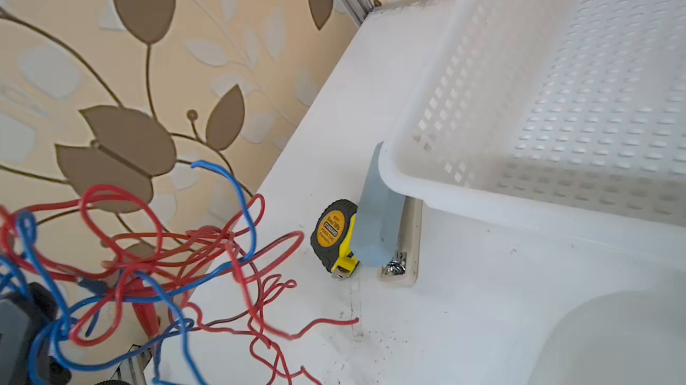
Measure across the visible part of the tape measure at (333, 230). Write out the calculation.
Real size ≈ 8.0 cm
Opposite edges: (333, 202), (334, 277)
Size in pixels = √((334 - 333)² + (277 - 202)²) = 75 px
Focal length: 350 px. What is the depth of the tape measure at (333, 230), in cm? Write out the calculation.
Distance from the camera = focal length × real size / size in pixels = 350 × 8.0 / 75 = 37.3 cm
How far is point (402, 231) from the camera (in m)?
0.342
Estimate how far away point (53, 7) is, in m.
0.453
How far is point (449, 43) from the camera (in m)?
0.295
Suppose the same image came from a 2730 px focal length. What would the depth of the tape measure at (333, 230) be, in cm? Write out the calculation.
Distance from the camera = focal length × real size / size in pixels = 2730 × 8.0 / 75 = 291.2 cm
